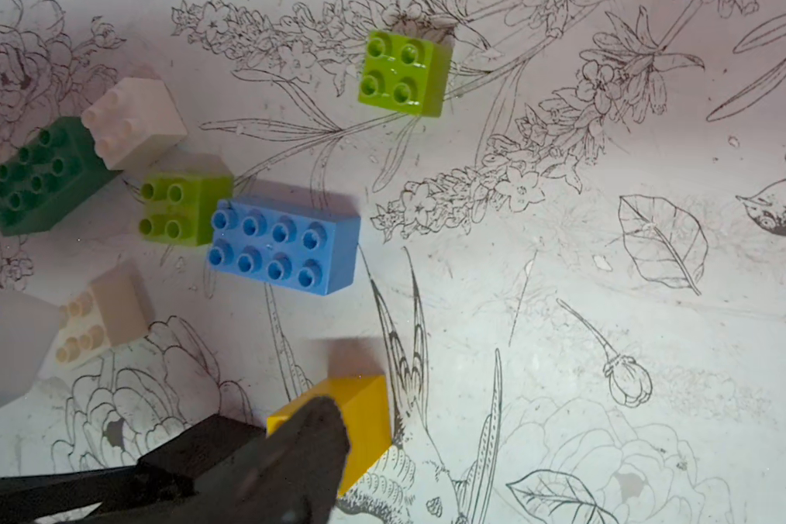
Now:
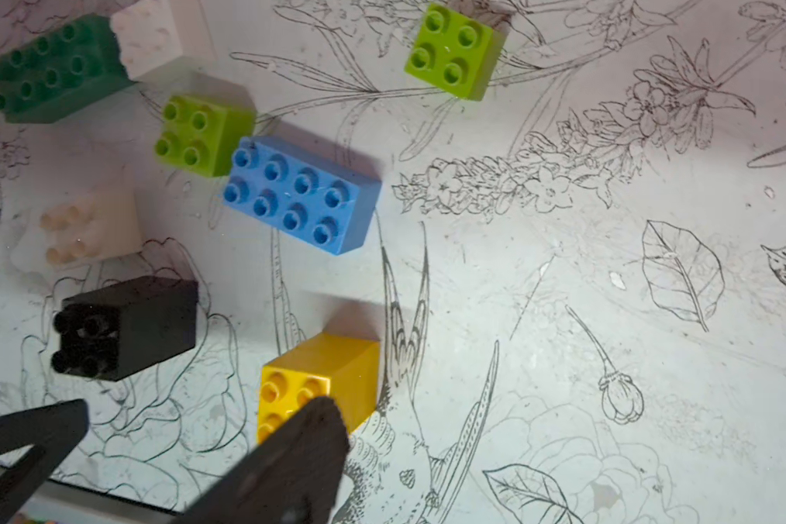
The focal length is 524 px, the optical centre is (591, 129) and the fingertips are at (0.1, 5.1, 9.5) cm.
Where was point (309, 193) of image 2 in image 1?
[288, 240]
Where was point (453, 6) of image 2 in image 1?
[396, 31]
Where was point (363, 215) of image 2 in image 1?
[346, 252]
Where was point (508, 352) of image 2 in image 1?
[509, 358]
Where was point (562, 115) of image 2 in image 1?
[519, 112]
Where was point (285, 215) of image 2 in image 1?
[270, 267]
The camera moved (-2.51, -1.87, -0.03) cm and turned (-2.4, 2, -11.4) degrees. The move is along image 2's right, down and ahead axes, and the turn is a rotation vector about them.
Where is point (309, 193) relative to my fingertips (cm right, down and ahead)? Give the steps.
Same point in image 1: (288, 240)
Lens distortion: small
Corrected for the turn = (288, 240) rotated by (2.4, -2, 11.4) degrees = (251, 155)
Parallax in x = 251 - 309 = -58 px
Pixels from centre = 251 - 591 = -340 px
Depth = (focal length * move right - pixels from centre * move ahead) / parallax = (524 * (-2.51) - (-340) * (-0.03)) / (-58) = (-1315.24 - 10.2) / (-58) = -1325.44 / (-58) = 22.9 cm
Right of the camera ~ -12.4 cm
Down from the camera ~ 2.6 cm
From the fingertips = (right, down, depth) - fingertips = (-12.4, 2.6, 22.9) - (0.1, 5.1, 9.5) = (-12.5, -2.5, 13.4) cm
Would the fingertips close on that exact spot? no
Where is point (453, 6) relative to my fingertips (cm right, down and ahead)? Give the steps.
Same point in image 1: (396, 31)
Lens distortion: small
Corrected for the turn = (396, 31) rotated by (2.4, -2, 11.4) degrees = (399, -33)
Parallax in x = 399 - 453 = -54 px
Pixels from centre = 399 - 591 = -192 px
Depth = (focal length * move right - pixels from centre * move ahead) / parallax = (524 * (-2.51) - (-192) * (-0.03)) / (-54) = (-1315.24 - 5.76) / (-54) = -1321 / (-54) = 24.5 cm
Right of the camera ~ -6.5 cm
Down from the camera ~ -5.4 cm
From the fingertips = (right, down, depth) - fingertips = (-6.5, -5.4, 24.5) - (0.1, 5.1, 9.5) = (-6.6, -10.5, 15.0) cm
Would the fingertips close on that exact spot? no
